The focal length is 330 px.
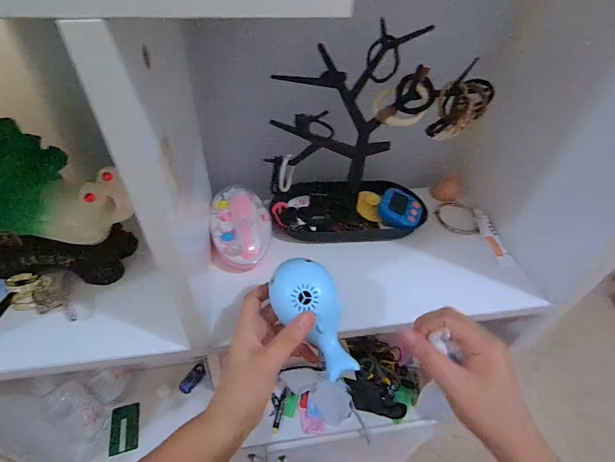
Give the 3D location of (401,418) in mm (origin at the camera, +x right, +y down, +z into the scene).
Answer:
(192, 387, 712)

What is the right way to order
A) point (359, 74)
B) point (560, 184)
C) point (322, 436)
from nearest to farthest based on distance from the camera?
point (359, 74)
point (560, 184)
point (322, 436)

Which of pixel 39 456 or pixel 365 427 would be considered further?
pixel 365 427

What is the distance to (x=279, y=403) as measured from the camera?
0.700m

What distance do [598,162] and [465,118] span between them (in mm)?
143

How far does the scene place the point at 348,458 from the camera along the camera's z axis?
129.6cm

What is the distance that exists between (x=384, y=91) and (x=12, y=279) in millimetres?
475

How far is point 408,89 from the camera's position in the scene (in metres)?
0.379

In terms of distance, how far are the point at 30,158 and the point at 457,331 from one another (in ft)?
1.504

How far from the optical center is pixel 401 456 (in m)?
1.285

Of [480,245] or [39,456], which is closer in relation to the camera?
[480,245]

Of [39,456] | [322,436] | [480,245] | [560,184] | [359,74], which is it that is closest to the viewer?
[359,74]

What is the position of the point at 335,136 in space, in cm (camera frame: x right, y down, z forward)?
(3.3, -11.9, 41.2)

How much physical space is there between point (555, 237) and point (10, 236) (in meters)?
0.639

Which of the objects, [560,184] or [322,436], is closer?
[560,184]

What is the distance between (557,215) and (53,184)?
596 mm

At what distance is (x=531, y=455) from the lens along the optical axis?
268 millimetres

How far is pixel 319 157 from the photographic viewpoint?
0.508 meters

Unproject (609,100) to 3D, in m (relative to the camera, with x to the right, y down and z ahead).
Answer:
(0.311, -0.136, 0.359)

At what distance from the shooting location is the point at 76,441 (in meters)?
0.586

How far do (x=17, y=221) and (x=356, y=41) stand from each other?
41.4 centimetres

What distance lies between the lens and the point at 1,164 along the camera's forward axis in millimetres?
318

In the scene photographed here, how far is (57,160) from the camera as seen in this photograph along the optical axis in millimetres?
343
